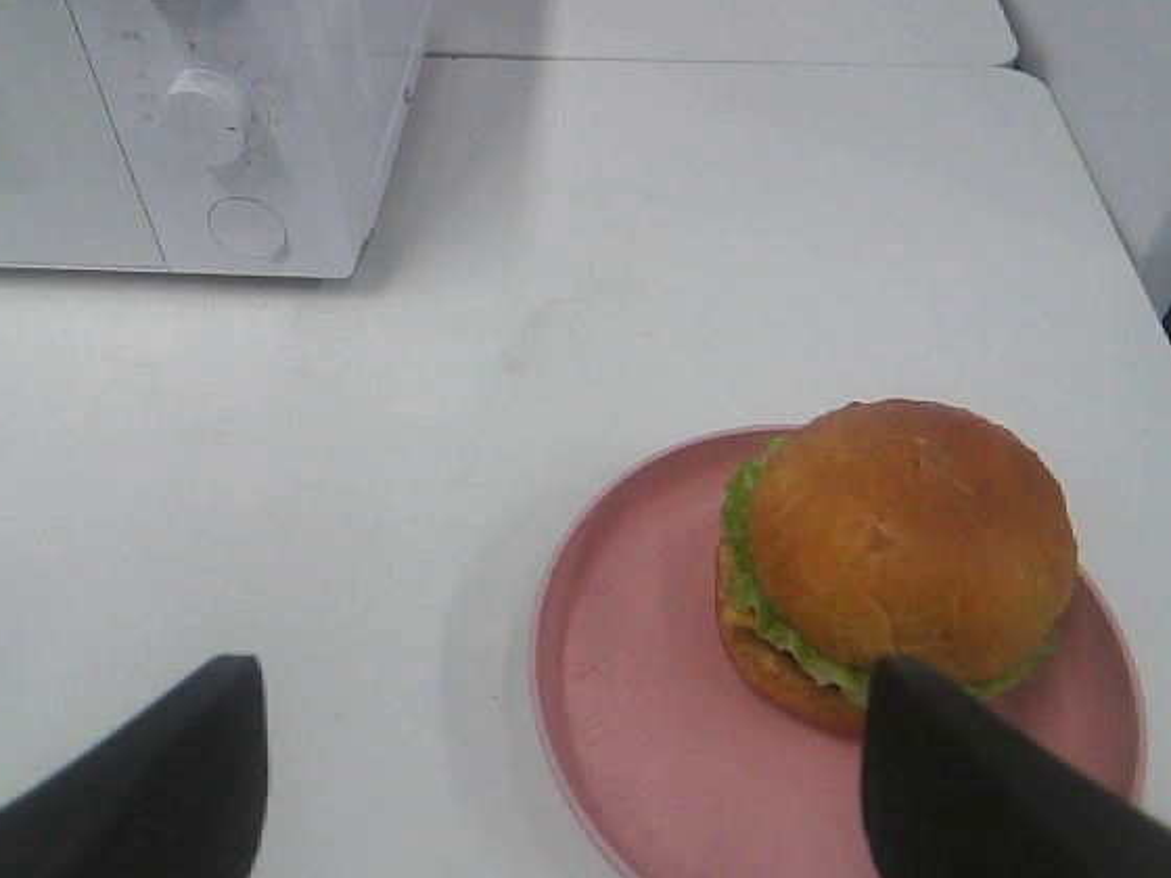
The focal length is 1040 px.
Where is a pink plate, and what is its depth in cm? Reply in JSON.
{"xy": [653, 707], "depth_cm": 38.2}
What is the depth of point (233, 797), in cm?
10.6
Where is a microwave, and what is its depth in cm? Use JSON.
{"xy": [216, 120], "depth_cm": 43.6}
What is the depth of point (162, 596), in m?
0.419
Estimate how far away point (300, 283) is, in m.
0.543
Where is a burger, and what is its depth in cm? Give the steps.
Position in the image: (904, 542)
Opposite edges: (721, 613), (1066, 504)
Apparent size = √((1066 - 721)² + (613 - 504)²) = 362 px
Physical size ≈ 11.7 cm
Depth = focal length · physical size / apparent size = 1040 · 11.7 / 362 = 33.6 cm
